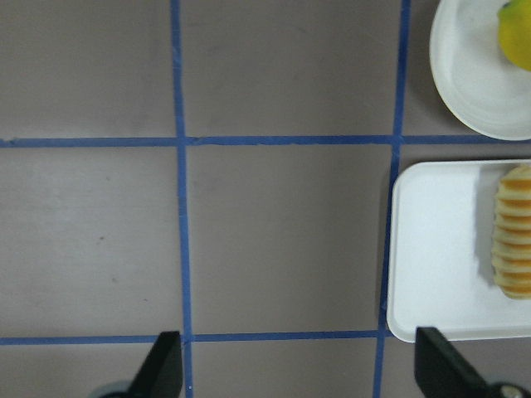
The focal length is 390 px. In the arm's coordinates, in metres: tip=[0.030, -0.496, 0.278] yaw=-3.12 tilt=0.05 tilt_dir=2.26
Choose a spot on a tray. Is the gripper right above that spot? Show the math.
Tray: pixel (443, 288)
Where the gripper would land: (271, 213)
Gap right in the picture ≈ 0.207 m
Gap up in the picture ≈ -0.098 m
Picture right, in the arm's axes = (cos(yaw), sin(yaw)) = (cos(-3.12), sin(-3.12)) = (-1.000, -0.022)
Picture up, in the arm's axes = (-sin(yaw), cos(yaw)) = (0.022, -1.000)
Move = gap right × picture right + gap up × picture up = 0.207 × (-1.000, -0.022) + (-0.098) × (0.022, -1.000) = (-0.209, 0.093) m
Goal = tip + move = (0.030, -0.496) + (-0.209, 0.093) = (-0.179, -0.403) m
Length of the move = √((-0.209)² + 0.093²) = 0.229 m
Lined up (within 0.02 m)? 0.229 ≥ 0.02, so no
